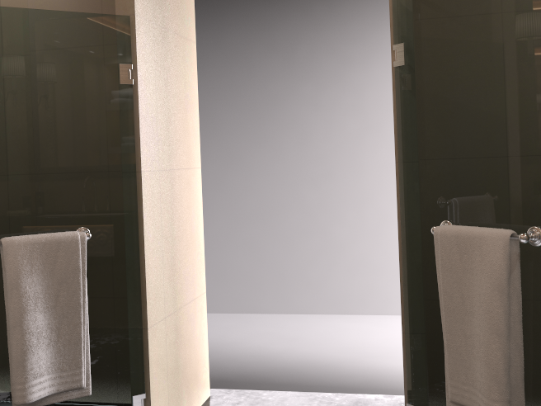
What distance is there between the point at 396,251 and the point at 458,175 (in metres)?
0.78

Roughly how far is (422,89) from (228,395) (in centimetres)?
320

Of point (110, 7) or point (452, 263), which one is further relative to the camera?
point (110, 7)

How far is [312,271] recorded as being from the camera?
5619 millimetres

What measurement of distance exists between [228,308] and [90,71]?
236 centimetres

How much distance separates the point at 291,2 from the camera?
551cm

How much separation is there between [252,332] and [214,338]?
0.28 metres

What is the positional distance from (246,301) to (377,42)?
2.22 metres

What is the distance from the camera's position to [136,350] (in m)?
5.73

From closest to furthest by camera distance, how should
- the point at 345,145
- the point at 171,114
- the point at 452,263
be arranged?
the point at 452,263, the point at 171,114, the point at 345,145

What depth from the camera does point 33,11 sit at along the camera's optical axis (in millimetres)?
6099

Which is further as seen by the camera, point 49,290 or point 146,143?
point 146,143

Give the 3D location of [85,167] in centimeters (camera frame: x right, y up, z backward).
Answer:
(-156, 30, -611)

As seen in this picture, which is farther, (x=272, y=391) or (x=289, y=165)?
(x=289, y=165)

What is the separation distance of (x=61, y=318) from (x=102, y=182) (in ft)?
11.7

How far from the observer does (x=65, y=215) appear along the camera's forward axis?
598 centimetres

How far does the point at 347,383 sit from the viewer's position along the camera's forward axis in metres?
3.93

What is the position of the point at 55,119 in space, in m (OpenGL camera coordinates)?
(-1.80, 0.70, -6.06)

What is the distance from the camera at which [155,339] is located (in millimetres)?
3049

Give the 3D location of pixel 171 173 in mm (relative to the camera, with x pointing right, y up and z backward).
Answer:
(-444, 132, -3281)

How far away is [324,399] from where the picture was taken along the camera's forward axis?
366cm

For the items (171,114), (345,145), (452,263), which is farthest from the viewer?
(345,145)

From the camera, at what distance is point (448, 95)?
5.76 meters
